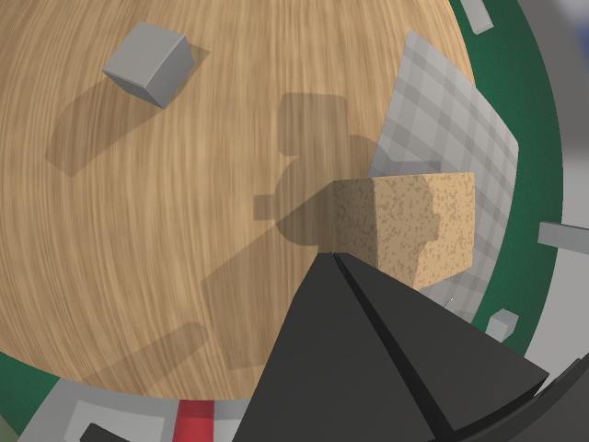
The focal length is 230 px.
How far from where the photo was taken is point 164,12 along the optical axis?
0.122 m

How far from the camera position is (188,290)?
16.1cm

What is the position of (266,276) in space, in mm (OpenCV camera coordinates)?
(-21, 43, 174)

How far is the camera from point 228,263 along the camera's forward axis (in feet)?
0.544

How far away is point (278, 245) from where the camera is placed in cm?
17.3

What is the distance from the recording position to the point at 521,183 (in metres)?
1.387

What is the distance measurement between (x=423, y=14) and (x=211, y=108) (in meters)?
0.284

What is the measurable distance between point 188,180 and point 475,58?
2.173 m

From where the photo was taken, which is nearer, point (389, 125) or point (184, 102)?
point (184, 102)

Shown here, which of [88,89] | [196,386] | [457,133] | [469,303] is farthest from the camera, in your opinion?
[469,303]

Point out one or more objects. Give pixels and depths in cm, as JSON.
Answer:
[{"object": "box", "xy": [409, 224], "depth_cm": 13.0}, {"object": "cube", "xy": [151, 63], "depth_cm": 9.7}, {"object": "coin", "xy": [451, 305], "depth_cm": 22.9}]

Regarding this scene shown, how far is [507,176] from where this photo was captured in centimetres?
23.6

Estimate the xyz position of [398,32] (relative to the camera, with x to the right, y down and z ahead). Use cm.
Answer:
(11.0, -19.9, 17.2)

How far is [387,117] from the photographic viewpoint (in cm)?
18.0

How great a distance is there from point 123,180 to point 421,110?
26.8 cm

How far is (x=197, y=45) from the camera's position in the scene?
5.39 inches

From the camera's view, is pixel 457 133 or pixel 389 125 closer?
pixel 389 125

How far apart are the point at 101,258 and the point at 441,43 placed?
41.8cm
